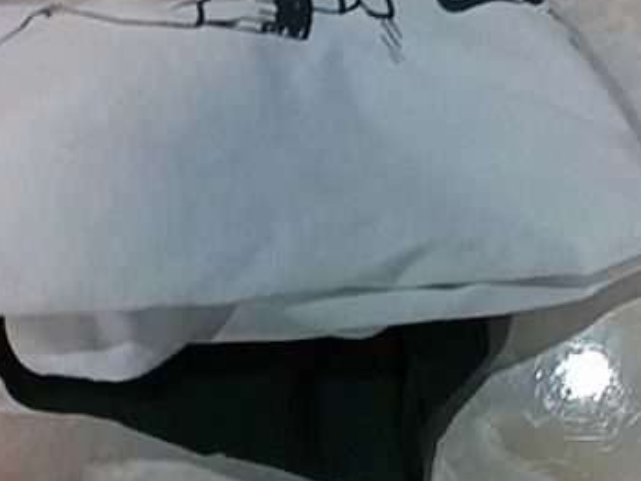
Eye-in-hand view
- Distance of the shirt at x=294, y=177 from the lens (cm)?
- about 15.8 centimetres
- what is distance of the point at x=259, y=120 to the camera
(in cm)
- about 16.9 centimetres
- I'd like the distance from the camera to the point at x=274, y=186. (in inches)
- about 6.1 inches
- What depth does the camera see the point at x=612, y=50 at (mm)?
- about 200 millimetres
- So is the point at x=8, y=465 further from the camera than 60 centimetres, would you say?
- no
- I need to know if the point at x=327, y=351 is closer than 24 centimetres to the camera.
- yes
